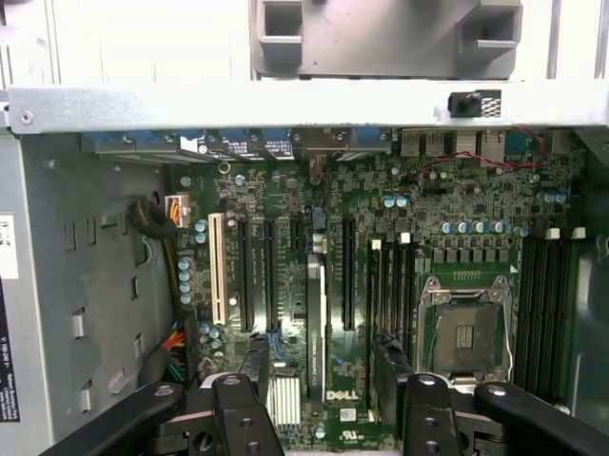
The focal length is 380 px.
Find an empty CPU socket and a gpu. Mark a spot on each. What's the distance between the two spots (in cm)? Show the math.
Empty CPU socket: pixel (466, 333), depth ≈ 30.5 cm
Gpu: pixel (314, 322), depth ≈ 23.0 cm
Difference in the image plane ≈ 13.0 cm
Depth difference = 30.5 - 23.0 = 7.5 cm
Distance = √(difference in the image plane² + depth difference²) = √(13.0² + 7.5²) = 15.0 cm
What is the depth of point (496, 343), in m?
0.31
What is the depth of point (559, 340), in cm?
30.4
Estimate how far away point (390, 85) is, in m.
0.14
